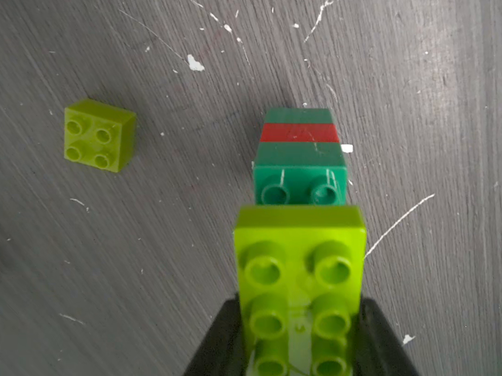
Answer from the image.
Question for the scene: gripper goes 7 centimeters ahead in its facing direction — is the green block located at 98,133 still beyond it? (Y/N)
Y

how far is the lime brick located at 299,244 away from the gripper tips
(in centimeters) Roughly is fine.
around 4 centimeters

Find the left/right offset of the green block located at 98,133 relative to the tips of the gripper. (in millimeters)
112 millimeters left

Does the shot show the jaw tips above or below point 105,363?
above

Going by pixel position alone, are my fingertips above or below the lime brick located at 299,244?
below

